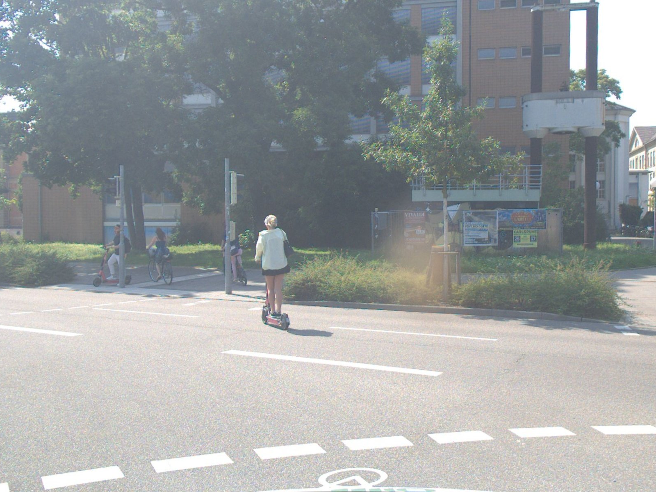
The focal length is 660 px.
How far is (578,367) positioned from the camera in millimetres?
8163

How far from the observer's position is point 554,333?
11031 mm

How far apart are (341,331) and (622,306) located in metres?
6.87

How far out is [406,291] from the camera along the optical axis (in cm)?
1474

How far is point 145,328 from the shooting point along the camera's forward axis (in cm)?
1167

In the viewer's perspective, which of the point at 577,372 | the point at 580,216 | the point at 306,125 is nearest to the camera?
the point at 577,372

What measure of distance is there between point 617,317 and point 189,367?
29.0 ft

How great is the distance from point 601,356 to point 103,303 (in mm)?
11754

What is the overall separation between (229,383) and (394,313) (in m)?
7.33

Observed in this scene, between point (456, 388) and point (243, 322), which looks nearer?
point (456, 388)

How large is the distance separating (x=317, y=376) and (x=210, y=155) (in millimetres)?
19809

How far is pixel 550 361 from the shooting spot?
337 inches

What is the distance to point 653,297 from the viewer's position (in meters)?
15.3

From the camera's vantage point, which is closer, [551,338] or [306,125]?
[551,338]

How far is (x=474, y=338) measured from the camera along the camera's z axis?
10.3 metres

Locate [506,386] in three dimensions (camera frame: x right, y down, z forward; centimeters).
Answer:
(191, 143, 703)

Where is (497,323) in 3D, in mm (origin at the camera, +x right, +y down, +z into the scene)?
(3198, 1390, 12386)

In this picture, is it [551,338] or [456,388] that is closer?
[456,388]

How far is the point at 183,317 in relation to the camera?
13.3 meters

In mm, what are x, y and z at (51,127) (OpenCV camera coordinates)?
(-10116, -4130, 24545)

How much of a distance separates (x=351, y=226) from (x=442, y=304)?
18743mm

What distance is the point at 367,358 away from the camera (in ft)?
28.3

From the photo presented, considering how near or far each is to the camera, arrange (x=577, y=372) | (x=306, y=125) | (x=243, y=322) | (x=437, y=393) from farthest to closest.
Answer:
(x=306, y=125), (x=243, y=322), (x=577, y=372), (x=437, y=393)
